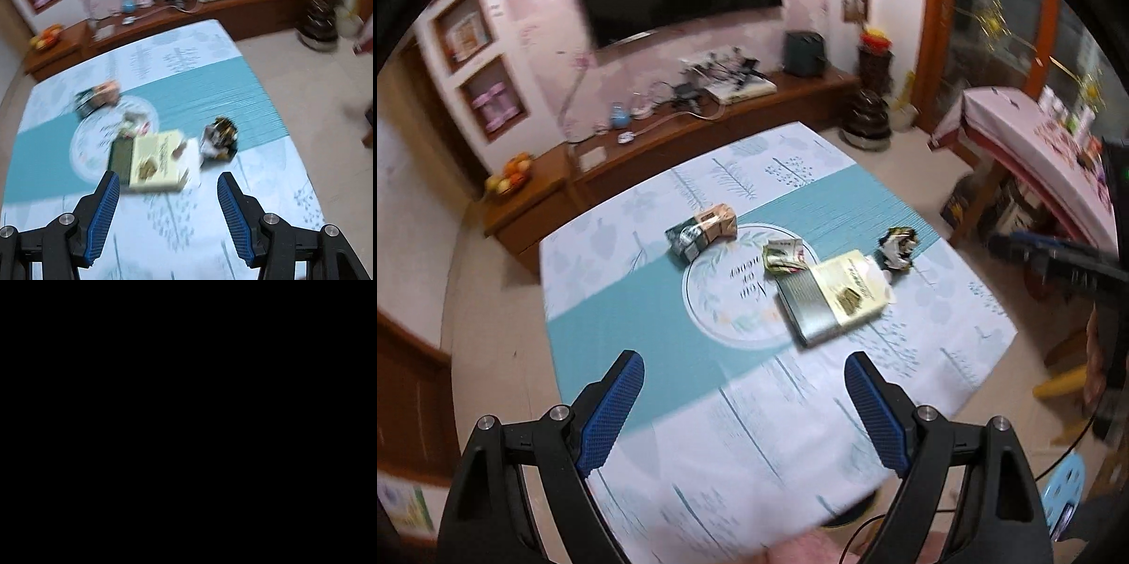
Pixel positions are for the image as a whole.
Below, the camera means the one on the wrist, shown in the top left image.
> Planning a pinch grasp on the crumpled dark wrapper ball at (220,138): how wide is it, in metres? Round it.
Probably around 0.06 m.
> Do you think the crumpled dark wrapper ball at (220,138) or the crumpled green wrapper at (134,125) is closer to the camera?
Pretty sure it's the crumpled dark wrapper ball.
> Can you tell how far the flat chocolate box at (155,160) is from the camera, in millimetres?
I'd say 365 mm.
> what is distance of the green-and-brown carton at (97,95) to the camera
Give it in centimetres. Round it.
The green-and-brown carton at (97,95) sits about 50 cm away.
